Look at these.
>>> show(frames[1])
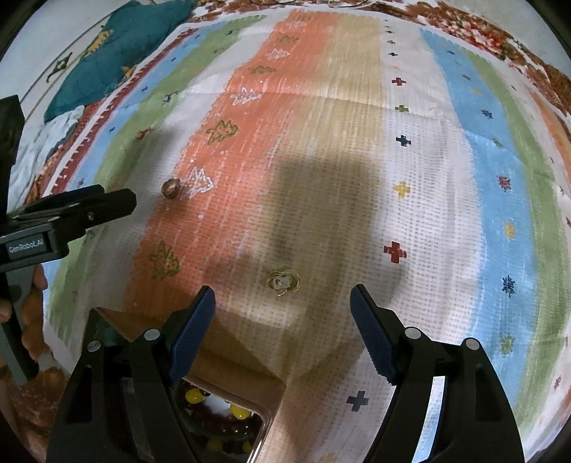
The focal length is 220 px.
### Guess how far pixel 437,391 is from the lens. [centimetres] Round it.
11

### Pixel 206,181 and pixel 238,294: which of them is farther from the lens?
pixel 206,181

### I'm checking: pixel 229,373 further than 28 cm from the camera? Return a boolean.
false

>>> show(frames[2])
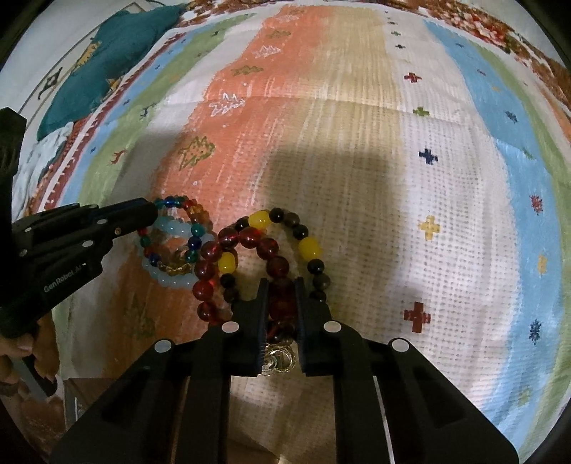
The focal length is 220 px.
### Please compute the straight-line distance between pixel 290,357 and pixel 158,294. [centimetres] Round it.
10

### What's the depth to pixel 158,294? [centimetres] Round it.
14

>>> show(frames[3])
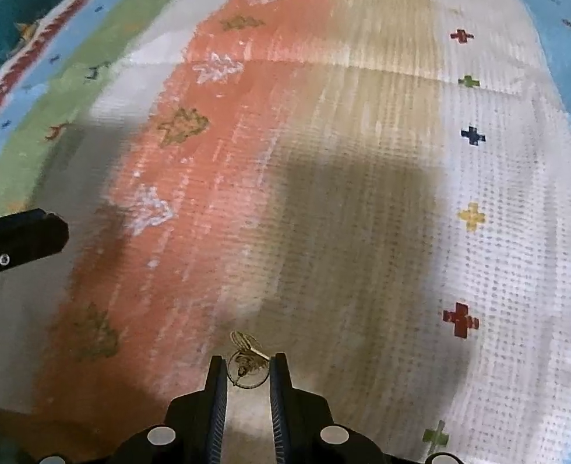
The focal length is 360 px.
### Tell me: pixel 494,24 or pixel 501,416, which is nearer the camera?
pixel 501,416

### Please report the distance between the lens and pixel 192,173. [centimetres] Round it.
22

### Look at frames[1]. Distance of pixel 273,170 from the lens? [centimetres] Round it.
20

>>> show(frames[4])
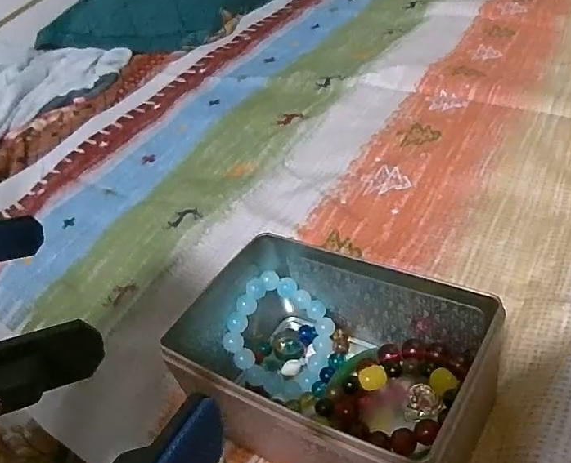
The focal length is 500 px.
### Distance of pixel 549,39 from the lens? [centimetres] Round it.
52

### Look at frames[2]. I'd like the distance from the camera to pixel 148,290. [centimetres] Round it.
14

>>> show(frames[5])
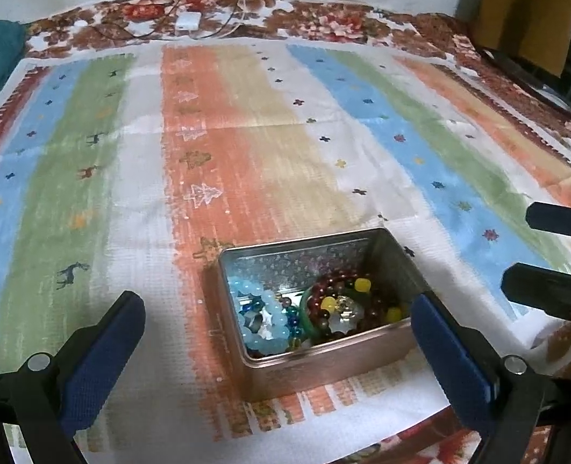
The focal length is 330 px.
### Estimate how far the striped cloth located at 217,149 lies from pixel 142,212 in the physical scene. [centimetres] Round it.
14

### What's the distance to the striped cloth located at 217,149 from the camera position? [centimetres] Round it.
42

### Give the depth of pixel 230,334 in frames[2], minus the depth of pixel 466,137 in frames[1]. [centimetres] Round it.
-11

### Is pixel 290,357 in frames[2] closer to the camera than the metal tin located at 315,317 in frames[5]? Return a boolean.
true

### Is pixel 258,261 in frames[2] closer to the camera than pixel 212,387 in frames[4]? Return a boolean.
true

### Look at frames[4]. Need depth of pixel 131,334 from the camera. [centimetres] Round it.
34

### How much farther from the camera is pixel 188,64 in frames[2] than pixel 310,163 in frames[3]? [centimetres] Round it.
5

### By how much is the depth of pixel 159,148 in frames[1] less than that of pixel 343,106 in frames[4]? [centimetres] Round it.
26

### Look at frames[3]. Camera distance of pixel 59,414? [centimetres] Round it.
16

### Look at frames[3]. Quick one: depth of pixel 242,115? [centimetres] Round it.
23

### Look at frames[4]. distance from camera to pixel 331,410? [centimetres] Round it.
25

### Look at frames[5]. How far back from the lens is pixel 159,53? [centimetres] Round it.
64

